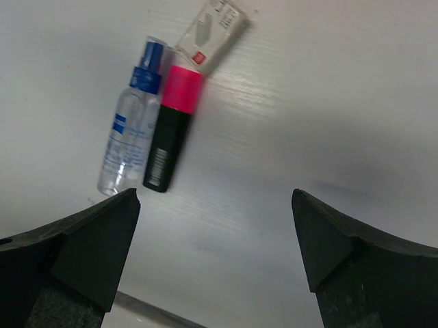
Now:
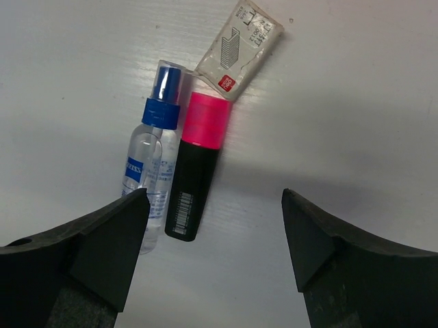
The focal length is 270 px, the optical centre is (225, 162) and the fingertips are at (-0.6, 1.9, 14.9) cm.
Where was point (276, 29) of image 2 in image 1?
[241, 16]
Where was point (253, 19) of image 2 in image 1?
[223, 7]
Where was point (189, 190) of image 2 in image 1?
[165, 147]
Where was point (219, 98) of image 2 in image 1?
[194, 71]
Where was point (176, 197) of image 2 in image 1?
[153, 152]
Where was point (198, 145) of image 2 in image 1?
[175, 109]
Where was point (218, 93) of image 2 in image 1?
[192, 66]
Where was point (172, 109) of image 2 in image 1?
[155, 78]
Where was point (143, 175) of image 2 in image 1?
[127, 132]
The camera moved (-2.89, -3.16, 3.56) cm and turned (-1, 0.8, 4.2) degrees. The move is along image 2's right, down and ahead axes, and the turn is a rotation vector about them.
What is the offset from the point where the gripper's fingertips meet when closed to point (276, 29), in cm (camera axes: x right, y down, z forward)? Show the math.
Same point in image 1: (241, 16)
Lens distortion: small
Without the rotation = (241, 16) rotated by (1, -0.8, -4.2) degrees = (226, 9)
Disparity in x = 226 − 276 = -50 px
Pixels from centre = 226 − 225 = 1 px
Depth = (focal length × move right − pixels from centre × move ahead) ÷ disparity = (270 × (-2.89) − 1 × 3.56) ÷ (-50) = (-780.3 − 3.56) ÷ (-50) = -783.86 ÷ (-50) = 15.7 cm
Right of the camera = (x − centre x) × depth ÷ focal length = (276 − 225) × 15.7 ÷ 270 = 3.0 cm
Down from the camera = (y − centre y) × depth ÷ focal length = (29 − 162) × 15.7 ÷ 270 = -7.7 cm
From the fingertips = (right, down, depth) − fingertips = (3.0, -7.7, 15.7) − (-0.6, 1.9, 14.9) = (3.6, -9.6, 0.8) cm
Between the fingers? no
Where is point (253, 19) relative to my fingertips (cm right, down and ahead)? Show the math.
Same point in image 1: (223, 7)
Lens distortion: small
Without the rotation = (223, 7) rotated by (1, -0.8, -4.2) degrees = (208, 1)
Disparity in x = 208 − 253 = -45 px
Pixels from centre = 208 − 225 = -17 px
Depth = (focal length × move right − pixels from centre × move ahead) ÷ disparity = (270 × (-2.89) − (-17) × 3.56) ÷ (-45) = (-780.3 − (-60.52)) ÷ (-45) = -719.78 ÷ (-45) = 16.0 cm
Right of the camera = (x − centre x) × depth ÷ focal length = (253 − 225) × 16.0 ÷ 270 = 1.7 cm
Down from the camera = (y − centre y) × depth ÷ focal length = (19 − 162) × 16.0 ÷ 270 = -8.5 cm
From the fingertips = (right, down, depth) − fingertips = (1.7, -8.5, 16.0) − (-0.6, 1.9, 14.9) = (2.3, -10.4, 1.1) cm
Between the fingers? no
